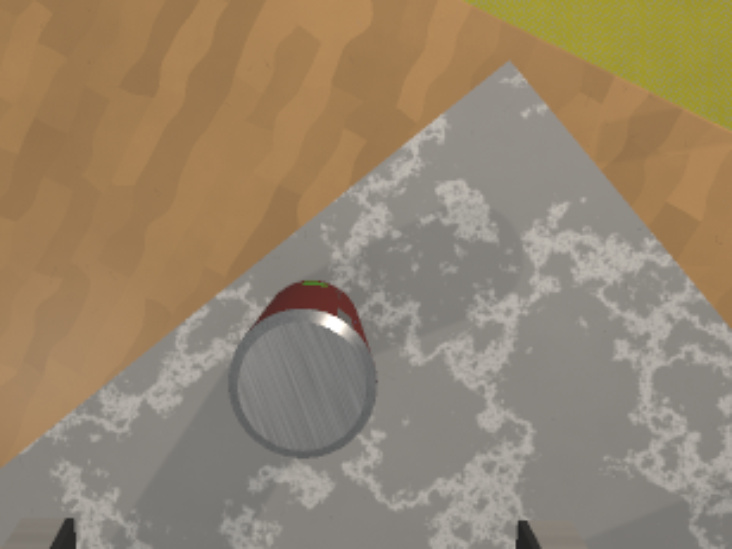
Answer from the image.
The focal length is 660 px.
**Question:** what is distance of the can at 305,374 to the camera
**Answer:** 9.2 in

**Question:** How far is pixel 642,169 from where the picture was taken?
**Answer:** 14.6 in

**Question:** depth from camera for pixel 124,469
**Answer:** 14.5 in

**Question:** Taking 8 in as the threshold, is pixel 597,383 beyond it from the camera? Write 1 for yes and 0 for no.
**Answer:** 1

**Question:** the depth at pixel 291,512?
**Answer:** 14.7 in

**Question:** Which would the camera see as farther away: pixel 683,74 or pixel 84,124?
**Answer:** pixel 683,74

